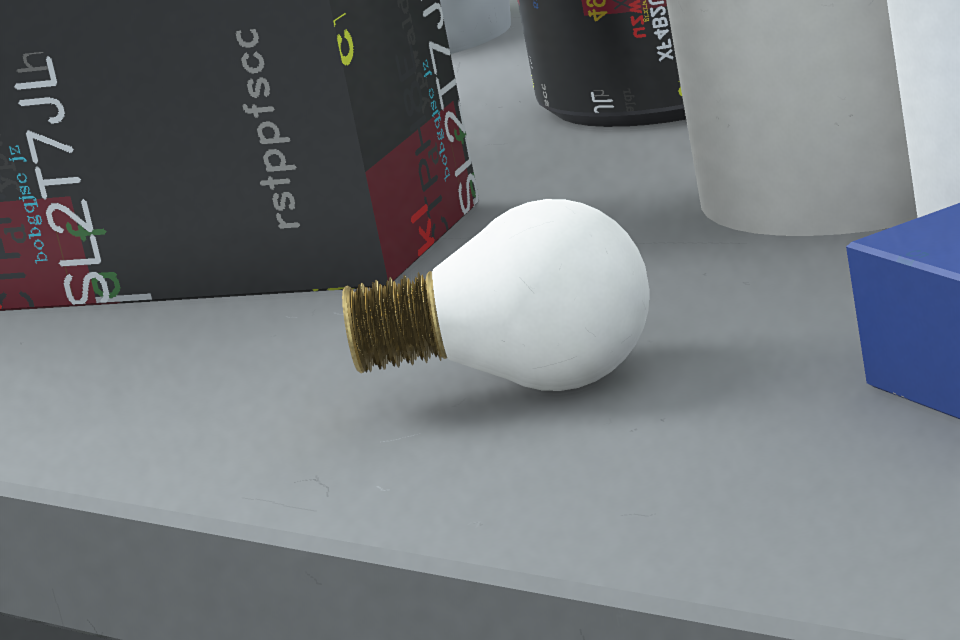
[request] The bulb at 514,301 vs the point at 344,143: is the first one nearer the camera?
[reply] Yes.
[request] Range to the point at 409,611?
[reply] 42.8 cm.
[request] What's the z-distance of the point at 609,37 from the camera?
[reply] 64.0 cm.
[request] Could you estimate how far the point at 9,52 is from the camera?
[reply] 57.4 cm.
[request] If I'm looking through this camera, how far away is the point at 121,83?
[reply] 56.7 cm.
[request] How much is the distance from the bulb at 514,301 to the point at 609,37?
[reply] 18.9 cm.
